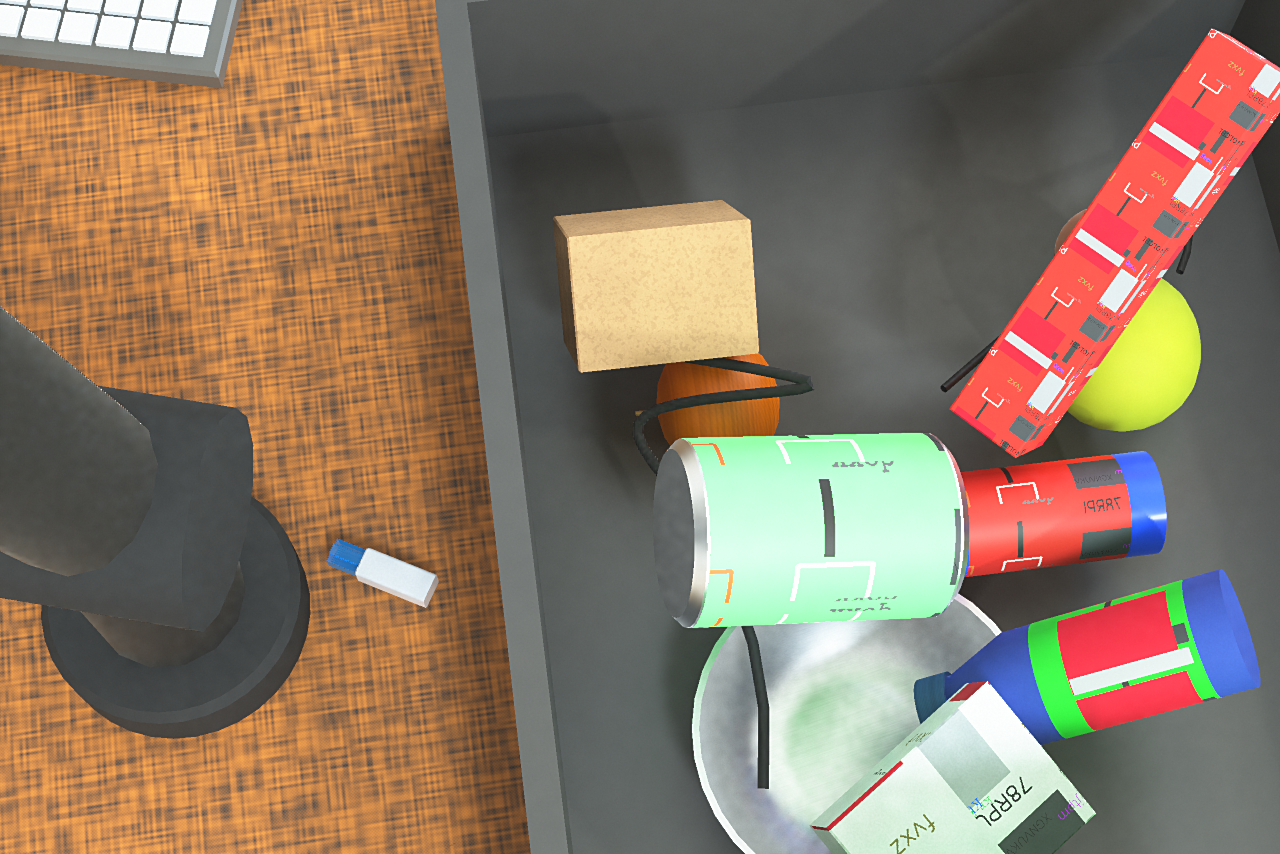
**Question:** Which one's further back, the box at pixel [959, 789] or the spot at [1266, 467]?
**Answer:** The spot at [1266, 467]

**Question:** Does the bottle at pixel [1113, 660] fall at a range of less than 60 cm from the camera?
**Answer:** No

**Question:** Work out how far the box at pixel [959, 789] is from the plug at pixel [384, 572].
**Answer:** Around 27.8 cm

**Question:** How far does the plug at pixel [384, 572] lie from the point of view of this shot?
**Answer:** Around 91.1 cm

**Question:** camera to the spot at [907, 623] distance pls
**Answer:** Around 89.2 cm

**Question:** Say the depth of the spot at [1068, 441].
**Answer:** Around 94.2 cm

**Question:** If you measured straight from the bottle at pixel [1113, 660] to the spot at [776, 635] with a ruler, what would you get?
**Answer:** Around 15.5 cm

